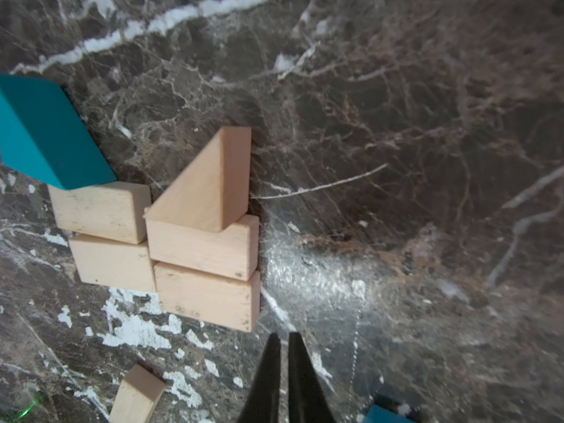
- Estimate the camera's range to the tan triangle at (210, 183).
- 10 cm
- What is the true 3D distance from the spot at (44, 314) to the spot at (7, 130)?
- 17 cm
- depth of the spot at (118, 266)
- 14 cm
- Depth estimate for the spot at (44, 314), please.
- 20 cm
- Give the depth of the spot at (339, 43) relative to the camera.
- 10 cm
- Check: the spot at (555, 255) nearer than 8 cm to camera?
- No
